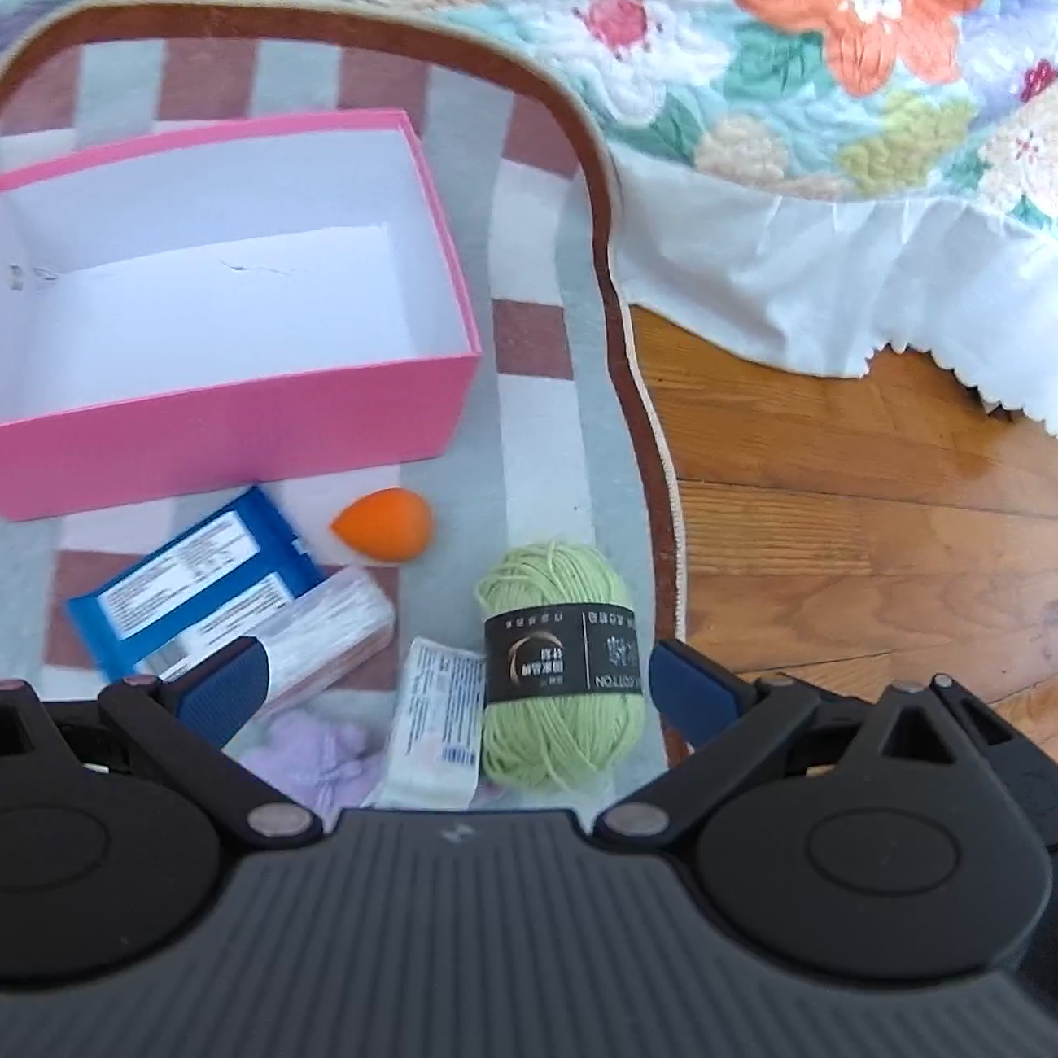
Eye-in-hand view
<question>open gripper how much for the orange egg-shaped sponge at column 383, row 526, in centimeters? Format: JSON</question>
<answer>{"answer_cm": 4.8}</answer>
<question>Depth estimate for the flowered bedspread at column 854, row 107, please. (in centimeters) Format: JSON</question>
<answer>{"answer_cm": 26.1}</answer>
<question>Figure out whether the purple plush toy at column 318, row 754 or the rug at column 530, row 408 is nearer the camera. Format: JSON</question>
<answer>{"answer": "purple plush toy"}</answer>
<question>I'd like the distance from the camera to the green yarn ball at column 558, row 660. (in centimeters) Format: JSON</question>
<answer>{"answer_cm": 26.2}</answer>
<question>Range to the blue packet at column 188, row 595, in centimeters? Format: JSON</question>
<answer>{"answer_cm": 29.5}</answer>
